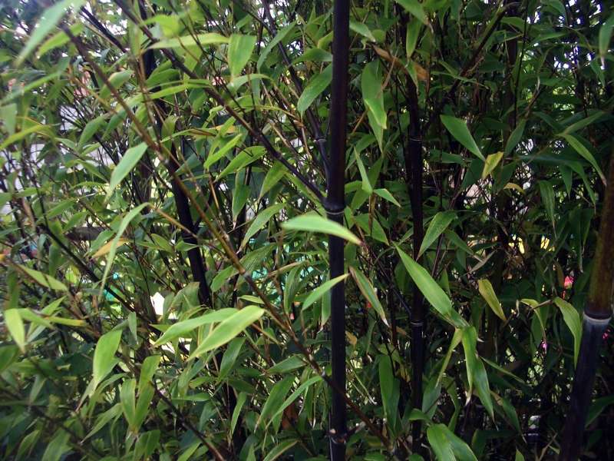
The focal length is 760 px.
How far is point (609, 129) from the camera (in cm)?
90.5
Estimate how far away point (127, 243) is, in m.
1.029
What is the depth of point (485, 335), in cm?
100.4
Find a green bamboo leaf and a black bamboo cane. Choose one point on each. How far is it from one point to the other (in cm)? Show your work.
Green bamboo leaf: at (476, 370), depth: about 82.7 cm
Black bamboo cane: at (417, 243), depth: about 86.7 cm
Difference in the image plane: about 14.9 cm
Depth difference = 86.7 - 82.7 = 4.0 cm
Distance = sqrt(difference in the image plane^2 + depth difference^2) = sqrt(14.9^2 + 4.0^2) = 15.4 cm
